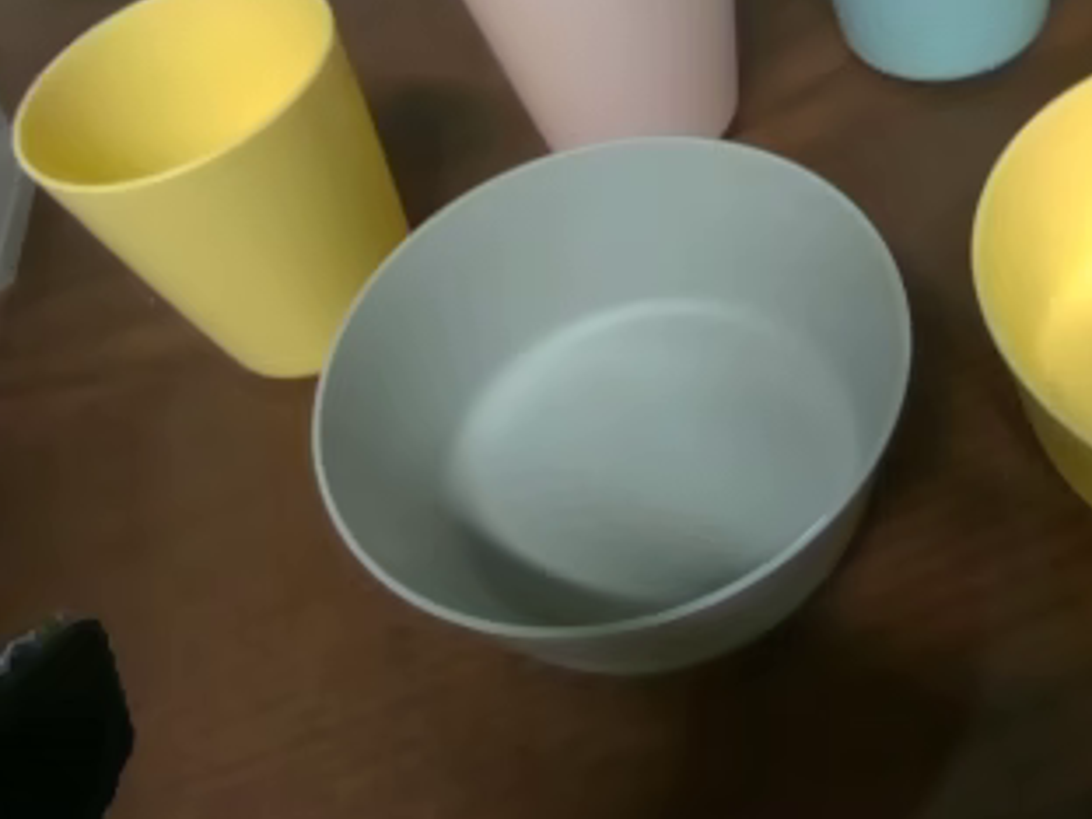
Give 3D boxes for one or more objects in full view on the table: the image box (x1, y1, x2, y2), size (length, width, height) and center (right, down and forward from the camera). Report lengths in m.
- gray bowl: [315, 140, 910, 672]; [0.113, 0.110, 0.044]; [0.017, 0.000, 0.242] m

